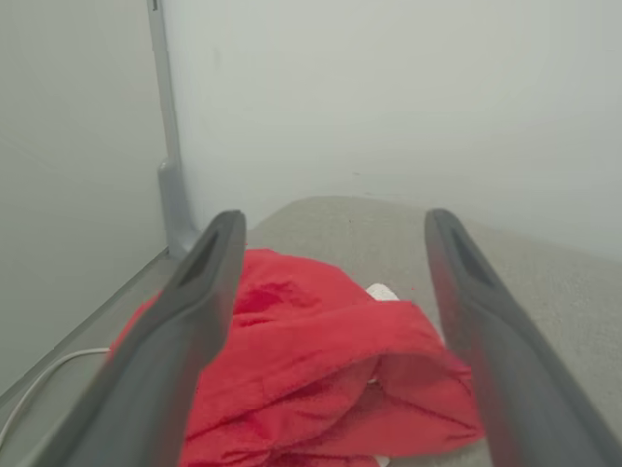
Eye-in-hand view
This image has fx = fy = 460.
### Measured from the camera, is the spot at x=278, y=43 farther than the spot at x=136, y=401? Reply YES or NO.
YES

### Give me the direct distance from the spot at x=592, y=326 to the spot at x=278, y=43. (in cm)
Around 51.2 cm

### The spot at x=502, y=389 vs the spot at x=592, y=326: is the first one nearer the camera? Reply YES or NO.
YES

